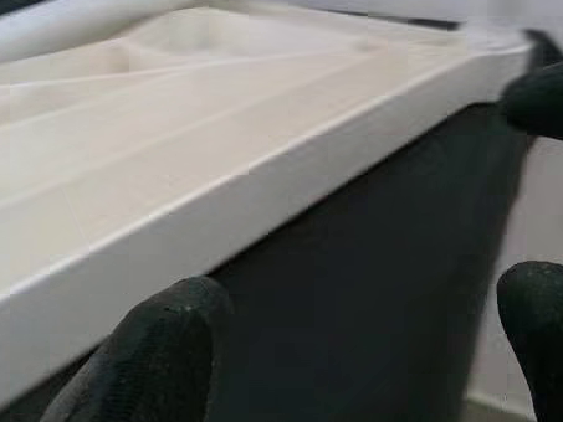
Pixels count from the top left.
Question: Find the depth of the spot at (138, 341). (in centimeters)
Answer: 7.3 centimeters

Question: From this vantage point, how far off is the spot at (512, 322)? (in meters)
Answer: 0.089 meters

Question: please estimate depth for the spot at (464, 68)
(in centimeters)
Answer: 33.7 centimeters

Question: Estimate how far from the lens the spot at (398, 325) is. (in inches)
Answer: 7.6 inches

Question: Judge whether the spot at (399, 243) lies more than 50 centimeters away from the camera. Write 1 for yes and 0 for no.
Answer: 0

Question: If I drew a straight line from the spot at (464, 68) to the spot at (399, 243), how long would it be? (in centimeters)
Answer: 16.7 centimeters

